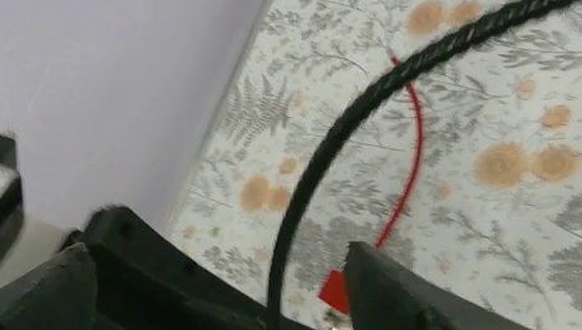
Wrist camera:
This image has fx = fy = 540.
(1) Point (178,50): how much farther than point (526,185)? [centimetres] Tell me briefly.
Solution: 31.2 cm more distance.
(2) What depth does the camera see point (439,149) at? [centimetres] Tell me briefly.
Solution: Approximately 51.5 cm.
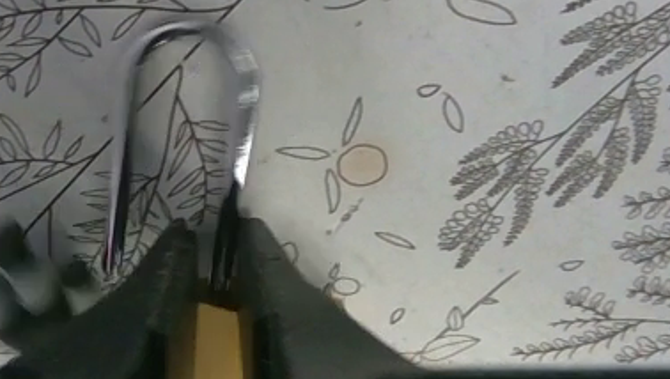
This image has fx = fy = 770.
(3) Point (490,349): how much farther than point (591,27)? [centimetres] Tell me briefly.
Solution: 3.6 cm more distance.
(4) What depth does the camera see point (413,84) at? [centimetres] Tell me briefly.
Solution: Approximately 13.8 cm.
